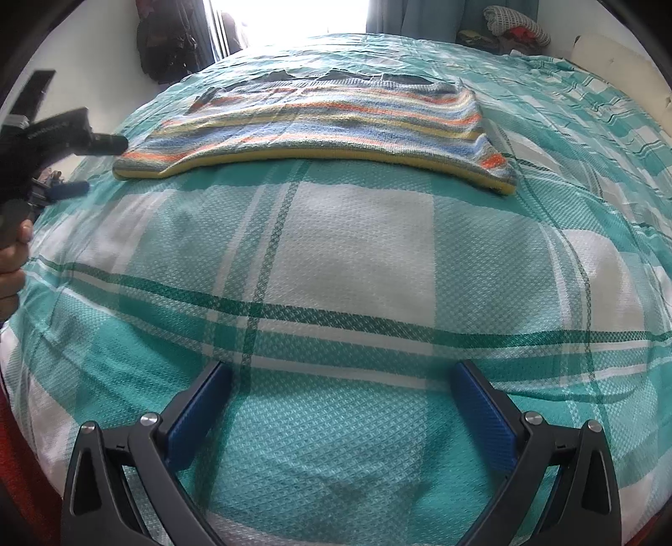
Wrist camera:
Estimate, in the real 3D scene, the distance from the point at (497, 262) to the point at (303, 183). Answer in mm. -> ~111 mm
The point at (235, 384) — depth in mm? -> ~94 mm
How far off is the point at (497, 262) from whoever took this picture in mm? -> ~105 mm
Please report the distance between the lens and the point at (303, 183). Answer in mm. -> ~138 mm
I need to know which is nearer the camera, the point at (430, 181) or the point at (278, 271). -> the point at (278, 271)
